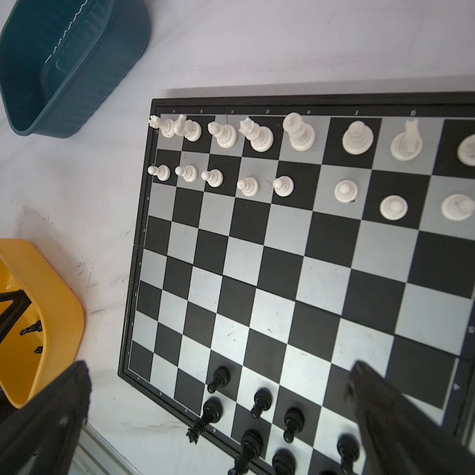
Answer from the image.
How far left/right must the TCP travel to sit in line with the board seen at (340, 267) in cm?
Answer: Right: 9.8 cm.
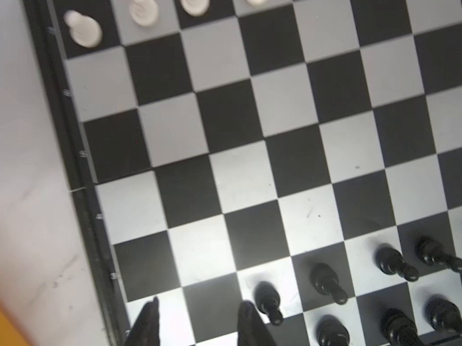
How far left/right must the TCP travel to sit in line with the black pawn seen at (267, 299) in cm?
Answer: Right: 4.3 cm.
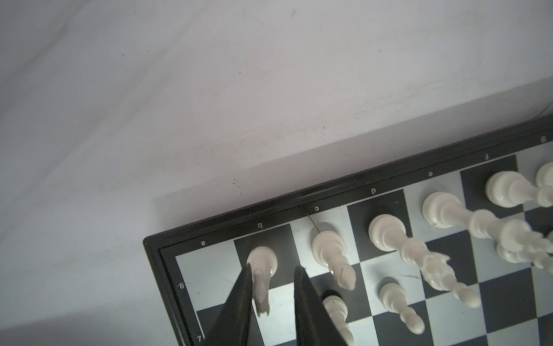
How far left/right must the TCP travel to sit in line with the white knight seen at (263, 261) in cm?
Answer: Left: 0.5 cm.
